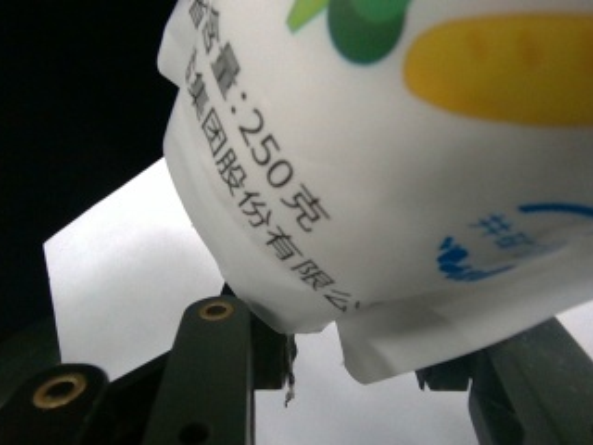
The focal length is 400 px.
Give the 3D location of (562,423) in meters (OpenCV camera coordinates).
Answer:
(0.034, 0.026, 0.050)

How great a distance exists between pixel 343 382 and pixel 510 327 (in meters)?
0.10

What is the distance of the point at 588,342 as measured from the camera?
0.12 m

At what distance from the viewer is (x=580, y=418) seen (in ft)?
0.17

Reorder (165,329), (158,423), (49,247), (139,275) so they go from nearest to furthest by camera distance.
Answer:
(158,423) → (165,329) → (139,275) → (49,247)

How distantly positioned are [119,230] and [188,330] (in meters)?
0.28

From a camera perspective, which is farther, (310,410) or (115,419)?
(310,410)

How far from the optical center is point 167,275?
247mm

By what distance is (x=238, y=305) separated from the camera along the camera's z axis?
7.8 centimetres

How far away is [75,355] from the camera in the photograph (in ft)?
0.75

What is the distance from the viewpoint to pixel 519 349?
64 mm

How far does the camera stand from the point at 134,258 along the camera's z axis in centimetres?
27.7

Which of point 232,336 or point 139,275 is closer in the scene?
point 232,336

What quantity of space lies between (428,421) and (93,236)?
0.29 metres

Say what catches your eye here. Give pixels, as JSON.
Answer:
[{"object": "pouch", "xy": [471, 186]}]

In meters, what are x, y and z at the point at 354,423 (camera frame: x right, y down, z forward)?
(0.020, 0.068, 0.136)

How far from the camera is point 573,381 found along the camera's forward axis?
57 mm
